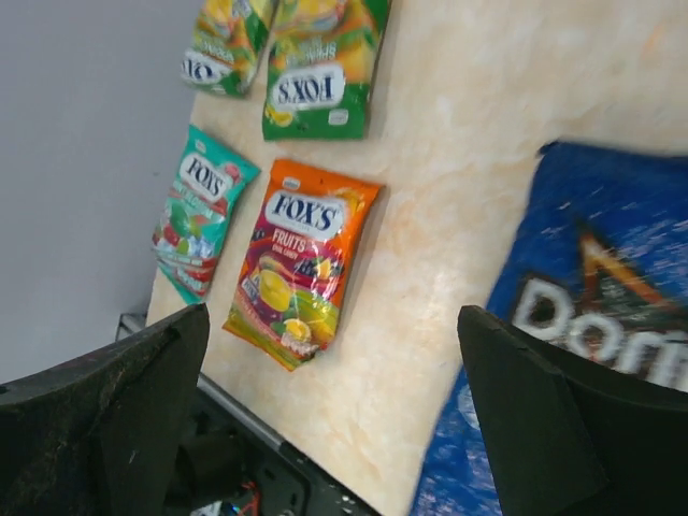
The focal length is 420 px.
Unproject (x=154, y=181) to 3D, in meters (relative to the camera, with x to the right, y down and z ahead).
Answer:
(-0.270, -0.114, 0.597)

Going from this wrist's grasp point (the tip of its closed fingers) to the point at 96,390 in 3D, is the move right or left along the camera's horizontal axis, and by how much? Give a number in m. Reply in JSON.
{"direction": "left", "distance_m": 0.045}

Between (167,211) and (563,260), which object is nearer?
(563,260)

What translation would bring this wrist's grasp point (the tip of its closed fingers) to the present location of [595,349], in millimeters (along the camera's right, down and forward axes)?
(131, 25, 62)

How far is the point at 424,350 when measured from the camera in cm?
30.7

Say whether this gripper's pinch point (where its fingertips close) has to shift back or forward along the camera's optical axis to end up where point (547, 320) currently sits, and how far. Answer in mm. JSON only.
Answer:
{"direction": "forward", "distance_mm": 75}

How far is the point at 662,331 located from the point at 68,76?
61.8 cm

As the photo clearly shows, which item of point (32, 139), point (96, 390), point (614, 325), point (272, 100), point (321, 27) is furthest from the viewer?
point (32, 139)

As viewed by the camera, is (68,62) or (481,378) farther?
(68,62)

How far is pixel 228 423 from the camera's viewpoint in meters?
0.427

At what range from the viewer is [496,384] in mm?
117

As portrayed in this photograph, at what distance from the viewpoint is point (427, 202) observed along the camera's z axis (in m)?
0.316

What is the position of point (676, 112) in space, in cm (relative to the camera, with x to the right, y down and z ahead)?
(18.0, -8.0, 22.5)

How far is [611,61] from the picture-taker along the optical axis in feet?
0.810

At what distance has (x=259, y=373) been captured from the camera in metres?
0.418

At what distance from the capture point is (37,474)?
66 millimetres

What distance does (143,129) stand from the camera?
56.9cm

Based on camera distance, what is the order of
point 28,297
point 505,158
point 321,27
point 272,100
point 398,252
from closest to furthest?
point 505,158 < point 398,252 < point 321,27 < point 272,100 < point 28,297

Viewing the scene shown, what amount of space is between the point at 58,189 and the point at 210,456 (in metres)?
0.380

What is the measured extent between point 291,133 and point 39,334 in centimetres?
43.5

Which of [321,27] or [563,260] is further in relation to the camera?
[321,27]

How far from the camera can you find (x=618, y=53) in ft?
0.802

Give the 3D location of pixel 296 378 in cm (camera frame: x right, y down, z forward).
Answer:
(-4.4, 10.8, 38.6)

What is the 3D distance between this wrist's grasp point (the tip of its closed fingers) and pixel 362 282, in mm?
200

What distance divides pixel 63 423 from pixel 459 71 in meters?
0.321

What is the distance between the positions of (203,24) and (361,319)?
0.387m

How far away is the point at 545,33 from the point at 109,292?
1.966 ft
